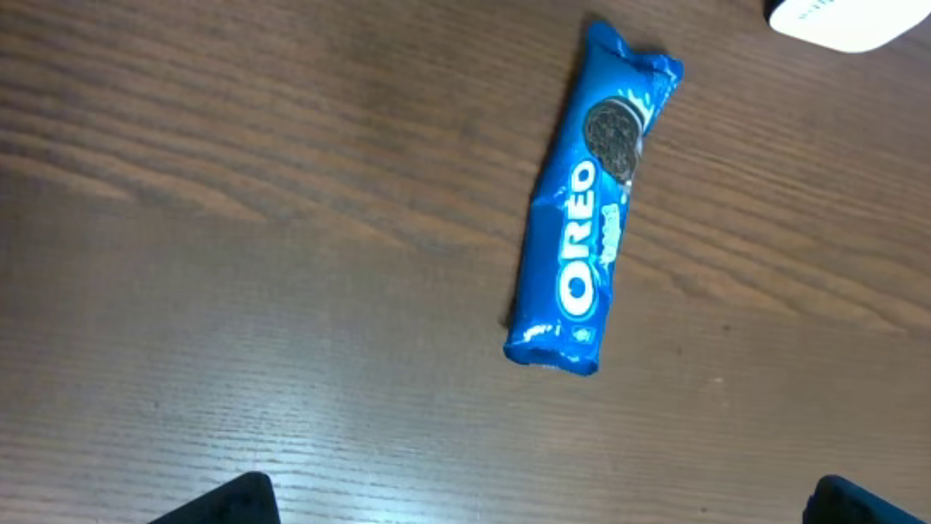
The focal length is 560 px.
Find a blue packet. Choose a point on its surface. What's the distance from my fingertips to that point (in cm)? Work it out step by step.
Where the fingertips would meet: pixel (533, 506), depth ~ 9.5 cm
Blue packet: pixel (627, 84), depth ~ 31.0 cm
Ahead = object depth - fingertip depth = 31.0 - 9.5 = 21.5 cm
Right of the fingertips ~ 5.0 cm
Down from the fingertips ~ -16.0 cm
Total distance = sqrt(ahead**2 + right**2 + down**2) = sqrt(21.5**2 + 5.0**2 + (-16.0)**2) = 27.3 cm
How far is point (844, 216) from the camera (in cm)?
39.6
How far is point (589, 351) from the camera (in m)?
0.325
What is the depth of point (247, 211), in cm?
28.9
